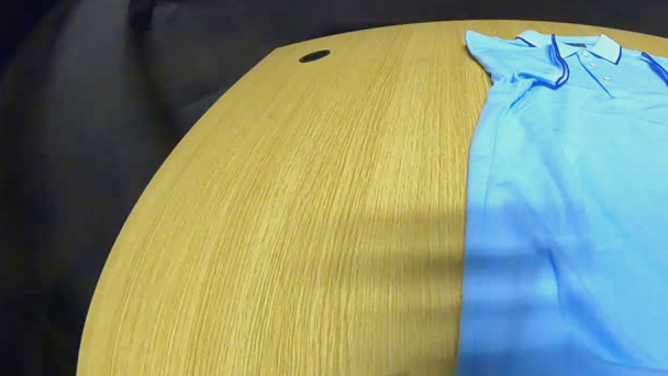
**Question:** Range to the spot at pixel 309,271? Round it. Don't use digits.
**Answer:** Twenty-five centimetres

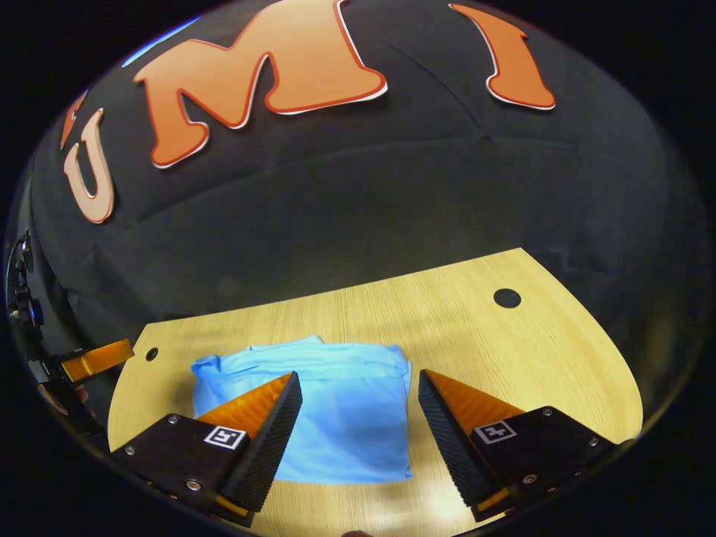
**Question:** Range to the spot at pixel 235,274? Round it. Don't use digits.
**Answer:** Forty-two centimetres

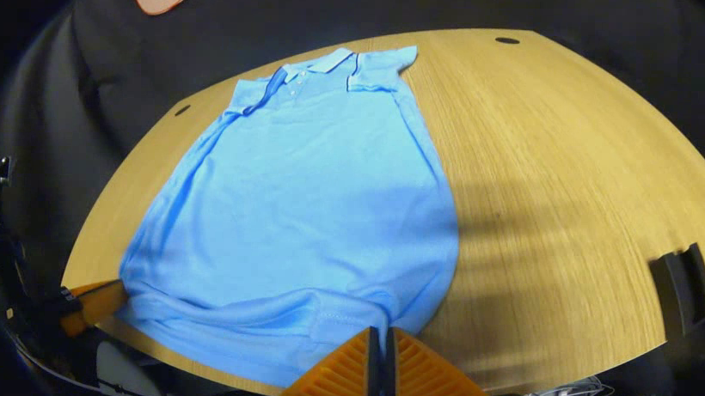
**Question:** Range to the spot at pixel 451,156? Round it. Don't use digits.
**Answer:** Twenty-three centimetres

